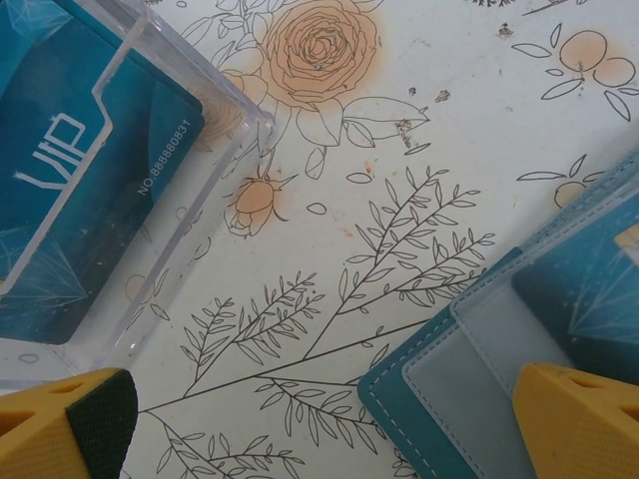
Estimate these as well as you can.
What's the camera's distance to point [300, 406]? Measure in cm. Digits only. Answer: 11.2
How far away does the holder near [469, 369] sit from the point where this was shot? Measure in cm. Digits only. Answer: 9.8
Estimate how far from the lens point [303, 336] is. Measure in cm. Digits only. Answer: 11.5
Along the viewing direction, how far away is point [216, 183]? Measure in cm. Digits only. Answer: 12.8
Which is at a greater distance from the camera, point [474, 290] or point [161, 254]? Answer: point [161, 254]
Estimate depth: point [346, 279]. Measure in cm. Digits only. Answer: 11.4
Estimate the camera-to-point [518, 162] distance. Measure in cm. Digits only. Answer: 10.8
